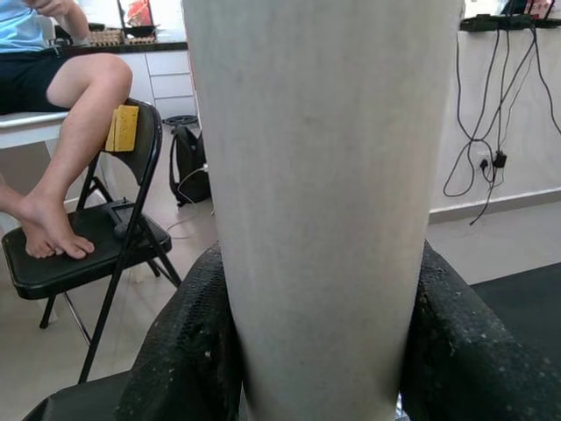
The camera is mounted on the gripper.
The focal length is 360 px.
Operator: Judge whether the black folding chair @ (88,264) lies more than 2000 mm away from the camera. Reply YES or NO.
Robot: NO
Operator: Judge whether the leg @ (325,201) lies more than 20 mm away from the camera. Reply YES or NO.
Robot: YES
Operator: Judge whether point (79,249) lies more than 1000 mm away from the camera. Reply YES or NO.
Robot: NO
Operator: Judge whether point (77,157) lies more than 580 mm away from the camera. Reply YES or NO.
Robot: YES
